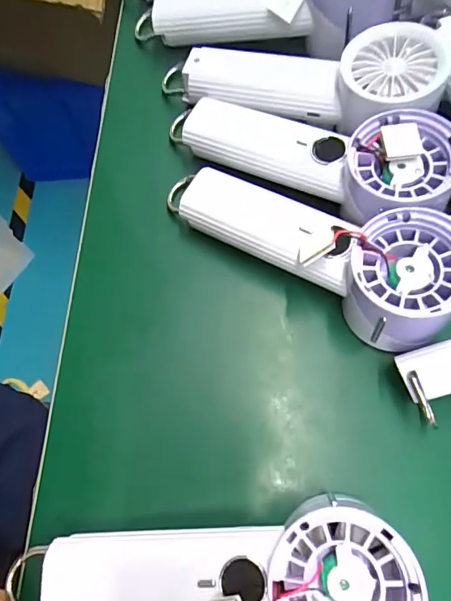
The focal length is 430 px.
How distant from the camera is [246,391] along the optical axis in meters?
0.267

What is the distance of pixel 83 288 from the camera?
0.319 metres

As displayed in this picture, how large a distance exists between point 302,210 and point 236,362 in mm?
104

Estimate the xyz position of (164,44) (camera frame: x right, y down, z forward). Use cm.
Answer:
(-4.9, -20.6, 35.6)

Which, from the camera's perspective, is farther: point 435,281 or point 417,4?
point 417,4

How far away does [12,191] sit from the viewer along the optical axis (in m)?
1.204

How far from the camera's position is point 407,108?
0.821 feet

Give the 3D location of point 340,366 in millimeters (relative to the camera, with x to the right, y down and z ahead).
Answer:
(71, 41, 263)

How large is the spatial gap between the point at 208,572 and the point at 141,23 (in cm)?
38.8

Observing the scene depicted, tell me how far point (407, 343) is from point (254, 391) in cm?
9.5

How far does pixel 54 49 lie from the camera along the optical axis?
0.779m

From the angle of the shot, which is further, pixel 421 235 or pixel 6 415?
pixel 6 415

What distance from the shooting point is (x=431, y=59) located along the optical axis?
26.3 centimetres

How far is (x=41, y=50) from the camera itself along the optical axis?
0.826m

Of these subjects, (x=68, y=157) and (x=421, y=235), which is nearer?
(x=421, y=235)

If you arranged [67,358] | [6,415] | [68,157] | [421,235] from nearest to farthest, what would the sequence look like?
[421,235] → [67,358] → [6,415] → [68,157]

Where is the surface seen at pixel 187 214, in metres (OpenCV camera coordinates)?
(-0.025, -0.055, 0.282)

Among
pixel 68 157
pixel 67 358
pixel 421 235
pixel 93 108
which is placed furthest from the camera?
pixel 68 157

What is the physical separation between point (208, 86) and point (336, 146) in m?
0.106

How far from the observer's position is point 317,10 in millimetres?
299

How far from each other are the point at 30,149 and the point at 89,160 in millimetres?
163

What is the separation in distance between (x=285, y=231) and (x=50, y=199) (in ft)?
3.529

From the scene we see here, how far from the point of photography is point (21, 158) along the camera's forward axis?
3.830 feet
